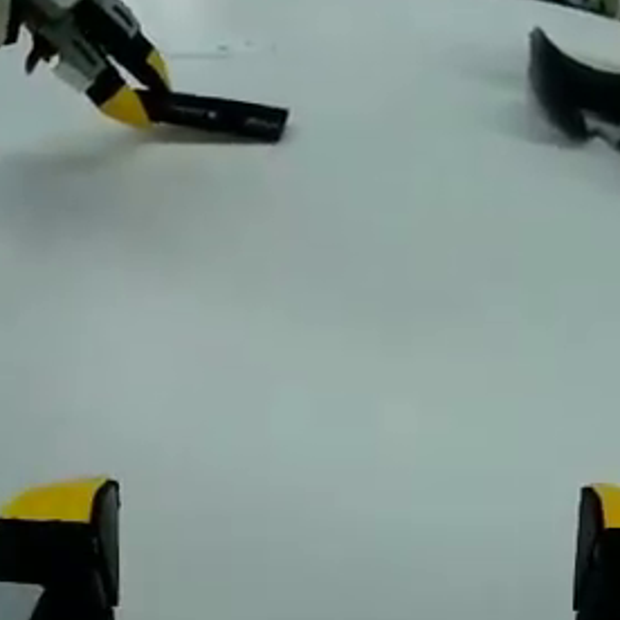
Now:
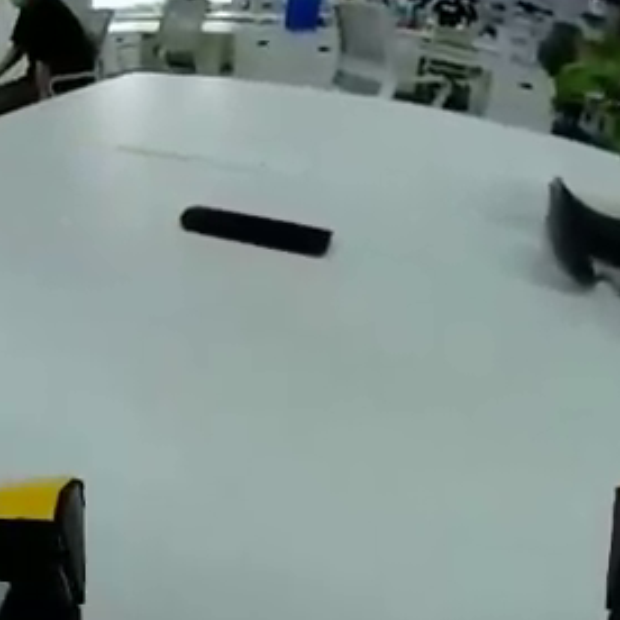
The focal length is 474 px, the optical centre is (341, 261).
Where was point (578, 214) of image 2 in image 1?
[564, 66]
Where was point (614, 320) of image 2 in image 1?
[612, 179]
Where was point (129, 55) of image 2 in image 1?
out of view
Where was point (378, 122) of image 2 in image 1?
out of view
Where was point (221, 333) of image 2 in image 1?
[195, 217]
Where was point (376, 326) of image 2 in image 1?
[359, 190]
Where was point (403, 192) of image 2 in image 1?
[380, 59]
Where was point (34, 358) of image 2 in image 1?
[9, 279]
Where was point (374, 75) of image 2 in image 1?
out of view
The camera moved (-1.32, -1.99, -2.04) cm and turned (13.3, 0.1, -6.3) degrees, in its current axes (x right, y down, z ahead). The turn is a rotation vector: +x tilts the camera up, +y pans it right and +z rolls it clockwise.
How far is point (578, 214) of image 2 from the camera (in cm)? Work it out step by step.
In image 1: (564, 66)
Lens distortion: too large to triangulate
Depth by eye ~ 43.8 cm
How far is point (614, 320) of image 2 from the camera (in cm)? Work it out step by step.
In image 1: (612, 179)
Lens distortion: too large to triangulate
Depth by eye ~ 38.5 cm
